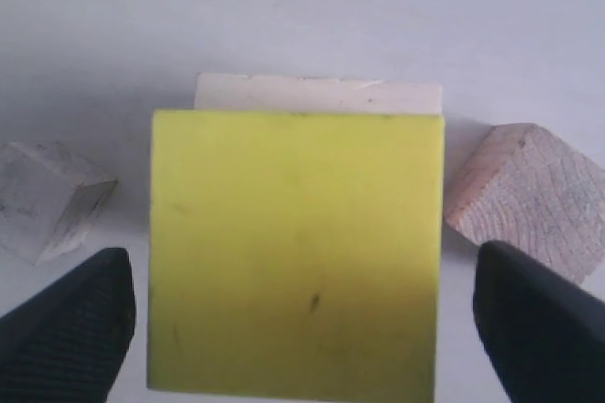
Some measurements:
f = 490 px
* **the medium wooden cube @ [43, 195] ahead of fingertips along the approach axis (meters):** 0.09
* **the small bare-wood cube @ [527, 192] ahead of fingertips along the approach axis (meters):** 0.06
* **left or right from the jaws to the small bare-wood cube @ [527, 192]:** right
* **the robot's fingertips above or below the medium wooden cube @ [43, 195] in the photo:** below
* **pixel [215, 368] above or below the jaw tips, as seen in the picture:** below
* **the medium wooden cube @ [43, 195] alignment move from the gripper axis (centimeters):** 11 to the left; 2 down
